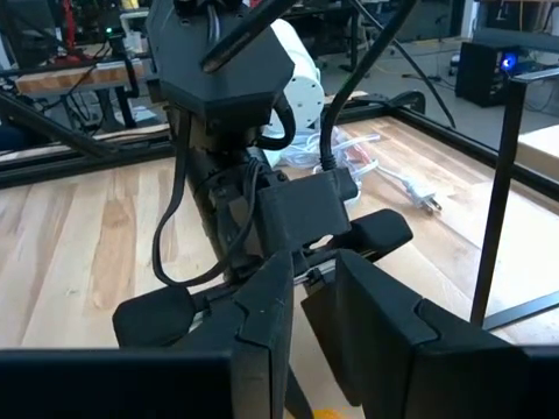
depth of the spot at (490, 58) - 2988 millimetres
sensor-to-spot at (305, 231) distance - 180 millimetres
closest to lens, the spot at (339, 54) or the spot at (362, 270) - The spot at (362, 270)
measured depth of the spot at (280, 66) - 183 millimetres
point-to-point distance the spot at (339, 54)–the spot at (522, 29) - 1964 millimetres
